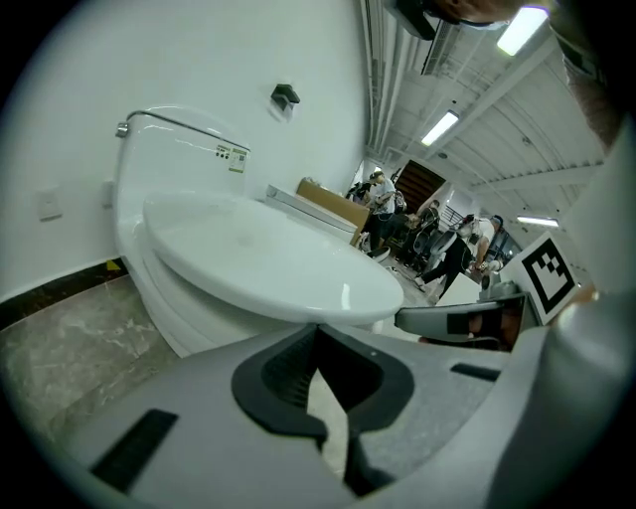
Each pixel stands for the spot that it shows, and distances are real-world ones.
Measured point to point, point <420, 155> and point <325, 181> are 3.15 m apart.
Measured point to point, point <396, 144> and point <327, 169> are 2.84 m apart.
Measured point to point, point <409, 150> and point <409, 194> are 1.55 m apart.
Between point <327, 169> and point <420, 155>, the object deeper in the scene is point <420, 155>.
Point <409, 150> has a depth from the camera of 3.22 m.
In the comparison between point <396, 144> and point <325, 181>, the closer to the camera is point <325, 181>.
Along the camera's viewing axis, point <217, 134> is 0.31 m out.
